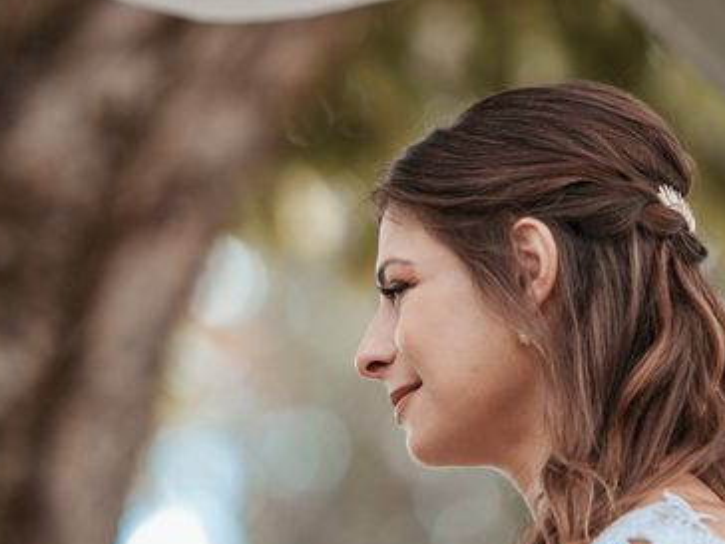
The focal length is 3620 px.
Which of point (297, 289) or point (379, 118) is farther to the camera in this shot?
point (297, 289)

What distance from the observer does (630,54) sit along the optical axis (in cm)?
1193

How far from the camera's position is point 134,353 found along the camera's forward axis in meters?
9.05

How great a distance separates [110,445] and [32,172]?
0.88 meters

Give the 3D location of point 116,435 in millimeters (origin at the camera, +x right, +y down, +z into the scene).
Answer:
(-609, 404, 8981)

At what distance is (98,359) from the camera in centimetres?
885

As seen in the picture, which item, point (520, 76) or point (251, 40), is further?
point (520, 76)

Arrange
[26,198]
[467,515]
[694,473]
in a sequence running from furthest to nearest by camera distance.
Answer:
[467,515]
[26,198]
[694,473]

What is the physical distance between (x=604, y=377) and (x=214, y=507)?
93.5 feet

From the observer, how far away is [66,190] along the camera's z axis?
8.45 m

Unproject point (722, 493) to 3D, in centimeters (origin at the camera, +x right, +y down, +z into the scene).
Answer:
(39, 24, 393)

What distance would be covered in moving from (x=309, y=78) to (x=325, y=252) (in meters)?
4.17

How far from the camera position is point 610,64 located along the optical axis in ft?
39.4

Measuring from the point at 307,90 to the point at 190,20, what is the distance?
3.41ft

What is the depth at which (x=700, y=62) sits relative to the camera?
5914 mm

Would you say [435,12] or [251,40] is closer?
[251,40]

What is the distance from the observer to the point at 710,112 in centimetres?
1276

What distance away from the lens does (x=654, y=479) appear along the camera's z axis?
12.5 ft

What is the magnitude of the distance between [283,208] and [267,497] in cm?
1906

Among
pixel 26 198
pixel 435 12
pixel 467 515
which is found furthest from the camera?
pixel 467 515

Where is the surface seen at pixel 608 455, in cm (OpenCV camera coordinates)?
(26, 19, 382)

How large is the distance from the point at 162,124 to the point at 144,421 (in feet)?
2.96

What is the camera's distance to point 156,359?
9198 mm
